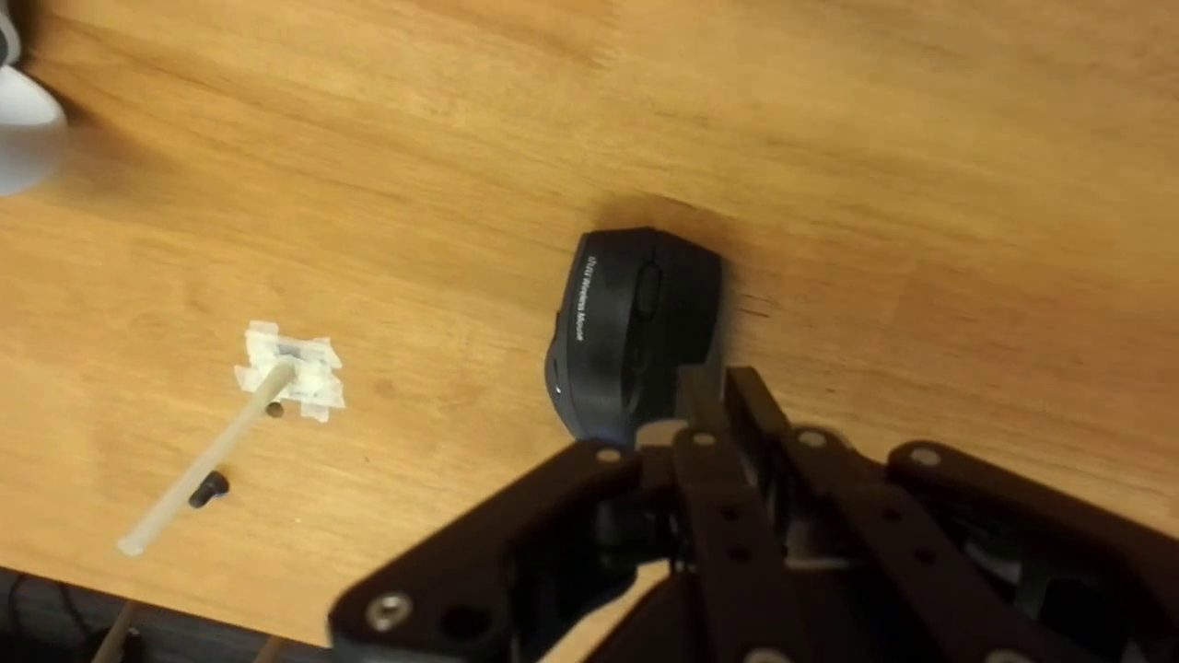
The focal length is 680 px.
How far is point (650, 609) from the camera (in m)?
0.088
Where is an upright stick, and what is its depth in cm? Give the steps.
Position in the image: (208, 456)
Edge pixels: (125, 554), (296, 361)
Span in the image = sqrt((296 - 125)**2 + (554 - 361)**2) = 258 px
Actual span ~ 10.1 cm
Depth = focal length * actual span / span in the image = 680 * 10.1 / 258 = 26.6 cm
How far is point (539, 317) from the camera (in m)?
0.275
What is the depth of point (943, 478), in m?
0.114
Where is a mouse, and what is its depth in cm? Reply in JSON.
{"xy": [627, 331], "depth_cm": 24.2}
